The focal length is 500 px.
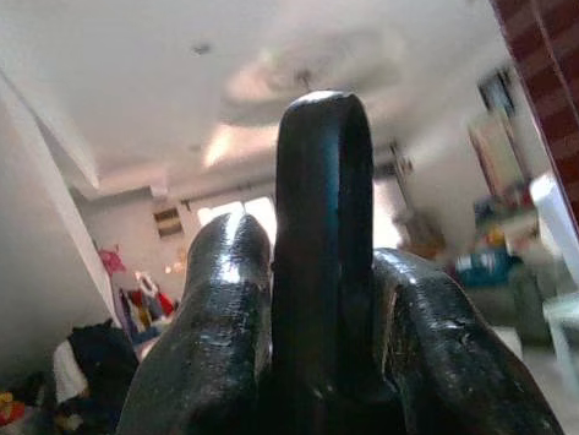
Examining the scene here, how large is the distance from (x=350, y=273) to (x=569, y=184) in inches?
23.55

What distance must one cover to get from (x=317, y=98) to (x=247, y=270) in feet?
0.122

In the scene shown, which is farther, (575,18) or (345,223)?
(575,18)

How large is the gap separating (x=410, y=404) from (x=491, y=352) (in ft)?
0.042

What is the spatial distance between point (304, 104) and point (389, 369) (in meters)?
0.053

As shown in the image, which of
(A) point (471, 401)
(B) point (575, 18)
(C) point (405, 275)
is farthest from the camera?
(B) point (575, 18)

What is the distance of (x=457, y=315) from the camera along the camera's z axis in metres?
0.067

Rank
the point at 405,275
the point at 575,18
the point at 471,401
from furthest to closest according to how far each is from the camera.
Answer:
1. the point at 575,18
2. the point at 405,275
3. the point at 471,401

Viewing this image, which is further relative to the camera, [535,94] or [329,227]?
[535,94]

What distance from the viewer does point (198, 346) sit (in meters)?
0.060

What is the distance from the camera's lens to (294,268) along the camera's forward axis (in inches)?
3.14

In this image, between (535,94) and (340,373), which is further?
(535,94)

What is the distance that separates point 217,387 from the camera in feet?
0.182

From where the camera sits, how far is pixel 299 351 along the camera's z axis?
75 mm

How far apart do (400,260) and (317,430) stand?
30mm

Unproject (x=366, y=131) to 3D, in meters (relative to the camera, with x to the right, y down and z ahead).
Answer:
(0.016, -0.018, 0.106)

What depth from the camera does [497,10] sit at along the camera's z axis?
624 millimetres

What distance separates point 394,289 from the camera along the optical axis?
0.075 m

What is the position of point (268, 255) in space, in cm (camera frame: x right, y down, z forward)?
(-0.4, 0.7, 9.1)

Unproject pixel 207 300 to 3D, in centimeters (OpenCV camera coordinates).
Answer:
(-1.2, 1.2, 7.0)

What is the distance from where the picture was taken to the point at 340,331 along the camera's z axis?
3.01 inches

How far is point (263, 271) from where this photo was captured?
0.274 ft

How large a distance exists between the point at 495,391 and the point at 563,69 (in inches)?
23.58
